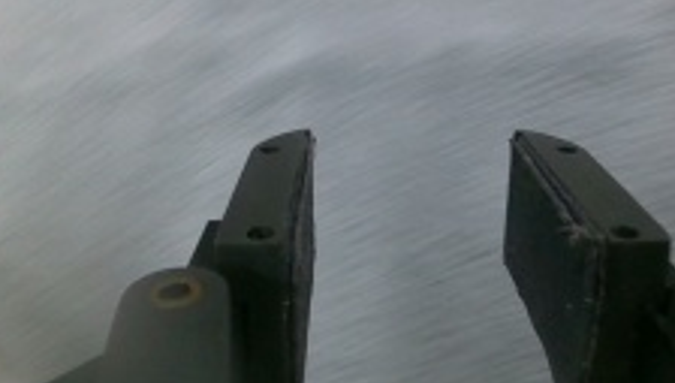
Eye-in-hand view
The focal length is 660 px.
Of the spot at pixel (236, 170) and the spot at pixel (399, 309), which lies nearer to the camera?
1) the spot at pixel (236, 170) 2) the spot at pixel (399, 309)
2)
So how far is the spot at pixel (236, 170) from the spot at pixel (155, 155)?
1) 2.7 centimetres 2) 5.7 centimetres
1)
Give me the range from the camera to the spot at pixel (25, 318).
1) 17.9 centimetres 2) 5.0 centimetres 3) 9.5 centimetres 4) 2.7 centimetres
1)
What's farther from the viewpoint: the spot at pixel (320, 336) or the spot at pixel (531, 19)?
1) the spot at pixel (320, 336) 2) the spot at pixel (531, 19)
2)
